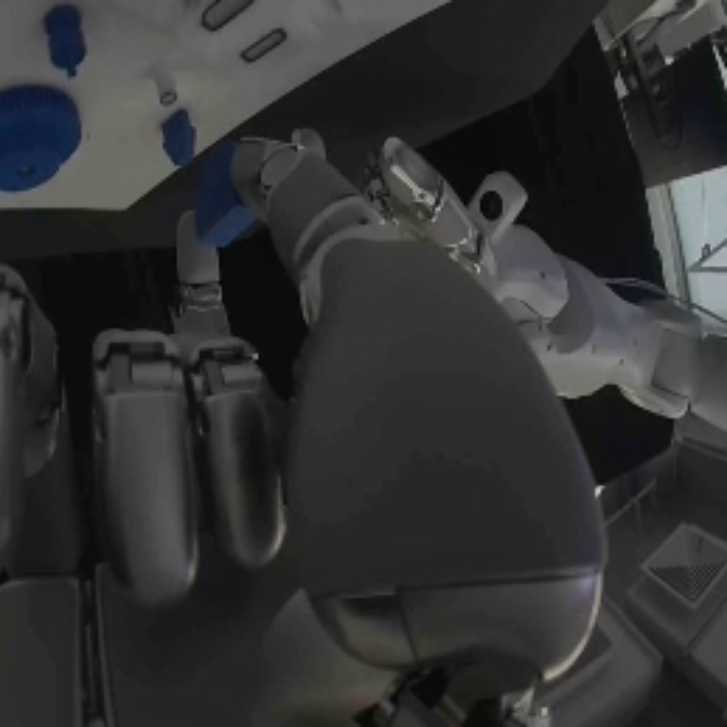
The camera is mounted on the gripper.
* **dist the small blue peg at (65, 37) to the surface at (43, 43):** 1.9 centimeters
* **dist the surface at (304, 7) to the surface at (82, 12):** 10.1 centimeters
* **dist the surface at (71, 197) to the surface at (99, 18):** 15.9 centimeters
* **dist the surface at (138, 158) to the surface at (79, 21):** 13.6 centimeters
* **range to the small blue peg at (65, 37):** 8.0 centimeters
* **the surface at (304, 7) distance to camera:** 14.4 centimeters
